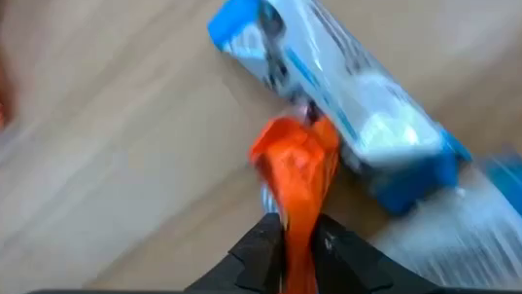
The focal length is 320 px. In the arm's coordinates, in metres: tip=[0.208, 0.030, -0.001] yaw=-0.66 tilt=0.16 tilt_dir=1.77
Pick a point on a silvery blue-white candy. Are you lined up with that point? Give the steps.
Silvery blue-white candy: pixel (346, 94)
Spot straight below the gripper: (299, 229)
Gap right in the picture ~ 0.013 m
Gap up in the picture ~ 0.045 m
Picture right, in the arm's axes = (cos(yaw), sin(yaw)) = (cos(-0.66), sin(-0.66)) = (0.790, -0.613)
Picture up, in the arm's axes = (-sin(yaw), cos(yaw)) = (0.613, 0.790)
Move = gap right * picture right + gap up * picture up = 0.013 * (0.790, -0.613) + 0.045 * (0.613, 0.790) = (0.038, 0.028) m
New position = tip + move = (0.208, 0.030) + (0.038, 0.028) = (0.246, 0.058) m
Distance to move = sqrt(0.038**2 + 0.028**2) = 0.047 m
Lined up (within 0.02 m)? 0.047 >= 0.02, so no
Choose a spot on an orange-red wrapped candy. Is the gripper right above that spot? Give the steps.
Orange-red wrapped candy: pixel (295, 177)
Spot straight below the gripper: (299, 229)
Gap right in the picture ~ -0.001 m
Gap up in the picture ~ 0.021 m
Picture right, in the arm's axes = (cos(yaw), sin(yaw)) = (cos(-0.66), sin(-0.66)) = (0.790, -0.613)
Picture up, in the arm's axes = (-sin(yaw), cos(yaw)) = (0.613, 0.790)
Move = gap right * picture right + gap up * picture up = -0.001 * (0.790, -0.613) + 0.021 * (0.613, 0.790) = (0.012, 0.017) m
New position = tip + move = (0.208, 0.030) + (0.012, 0.017) = (0.220, 0.047) m
Distance to move = sqrt(0.012**2 + 0.017**2) = 0.021 m
Lined up (within 0.02 m)? 0.021 >= 0.02, so no
